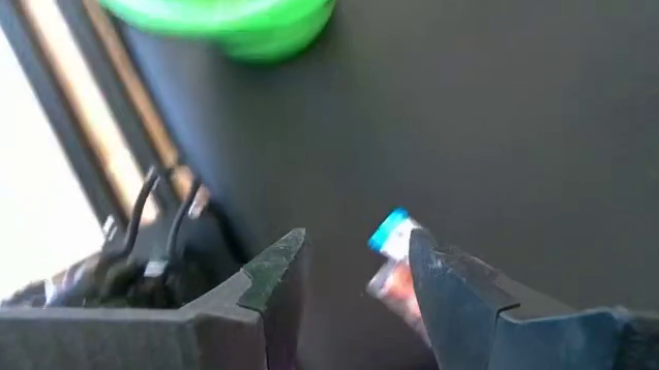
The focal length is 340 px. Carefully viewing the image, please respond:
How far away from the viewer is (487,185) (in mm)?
283

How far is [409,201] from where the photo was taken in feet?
0.94

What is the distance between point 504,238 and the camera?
282 millimetres

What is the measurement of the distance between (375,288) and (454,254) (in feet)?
0.72

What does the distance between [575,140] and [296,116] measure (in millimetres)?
237

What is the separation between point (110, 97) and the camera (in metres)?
0.30

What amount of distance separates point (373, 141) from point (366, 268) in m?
0.11

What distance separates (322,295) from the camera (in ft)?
0.97

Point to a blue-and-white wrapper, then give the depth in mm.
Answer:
(390,230), 289 mm

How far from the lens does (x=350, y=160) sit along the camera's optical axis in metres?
0.29

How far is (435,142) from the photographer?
28.6 centimetres

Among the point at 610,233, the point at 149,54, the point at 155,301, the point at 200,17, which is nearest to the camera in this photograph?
the point at 200,17

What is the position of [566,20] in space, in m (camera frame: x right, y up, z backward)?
(0.198, 0.138, -0.276)

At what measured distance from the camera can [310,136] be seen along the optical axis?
0.965ft

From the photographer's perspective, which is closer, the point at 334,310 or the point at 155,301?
the point at 155,301

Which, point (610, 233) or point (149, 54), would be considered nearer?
point (610, 233)

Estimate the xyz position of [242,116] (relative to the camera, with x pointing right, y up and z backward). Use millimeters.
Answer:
(-77, 61, -299)

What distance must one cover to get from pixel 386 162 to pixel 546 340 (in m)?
0.25
